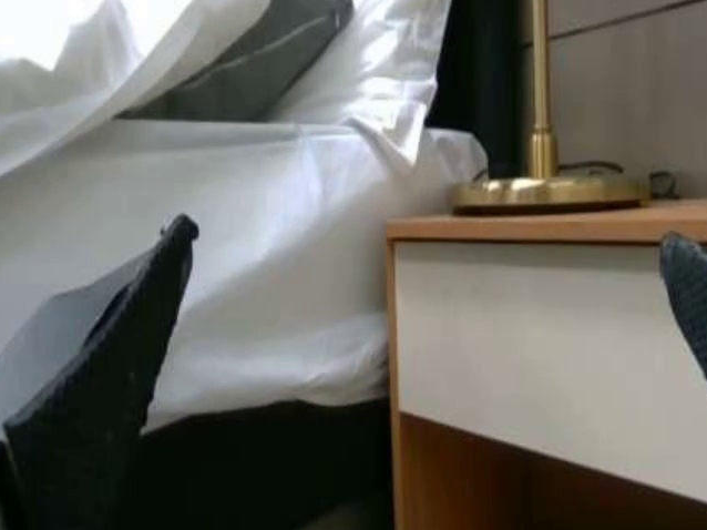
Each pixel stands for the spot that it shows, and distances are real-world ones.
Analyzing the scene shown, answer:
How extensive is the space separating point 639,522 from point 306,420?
18.76 inches

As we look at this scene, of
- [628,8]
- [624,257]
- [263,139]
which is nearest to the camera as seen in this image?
[624,257]

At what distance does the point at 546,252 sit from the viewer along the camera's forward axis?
1.518 feet

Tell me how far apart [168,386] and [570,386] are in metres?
0.346

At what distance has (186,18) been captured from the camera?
504 mm

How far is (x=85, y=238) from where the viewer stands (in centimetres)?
44.8

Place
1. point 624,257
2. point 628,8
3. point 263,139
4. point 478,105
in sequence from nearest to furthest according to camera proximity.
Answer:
point 624,257
point 263,139
point 628,8
point 478,105

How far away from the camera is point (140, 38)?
46.9cm

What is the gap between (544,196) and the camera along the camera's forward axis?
0.522 meters

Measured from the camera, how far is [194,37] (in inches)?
20.52

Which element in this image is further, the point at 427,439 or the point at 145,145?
the point at 427,439

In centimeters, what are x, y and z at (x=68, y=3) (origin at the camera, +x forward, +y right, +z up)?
(43.5, -22.4, 15.4)

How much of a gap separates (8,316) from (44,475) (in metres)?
0.393

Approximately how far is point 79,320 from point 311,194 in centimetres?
48.6

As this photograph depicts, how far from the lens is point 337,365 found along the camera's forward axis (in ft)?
1.927

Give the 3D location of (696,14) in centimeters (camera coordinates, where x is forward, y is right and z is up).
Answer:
(62.8, 42.1, 23.0)

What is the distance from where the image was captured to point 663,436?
1.318 ft

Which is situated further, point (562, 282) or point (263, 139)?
point (263, 139)

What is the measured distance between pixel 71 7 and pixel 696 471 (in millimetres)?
550

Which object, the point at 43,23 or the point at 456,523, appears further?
the point at 456,523

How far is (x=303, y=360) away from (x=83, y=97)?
0.268m

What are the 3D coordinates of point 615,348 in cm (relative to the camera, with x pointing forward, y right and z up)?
(42.4, 21.3, -5.1)

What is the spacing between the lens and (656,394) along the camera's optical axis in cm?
40.3
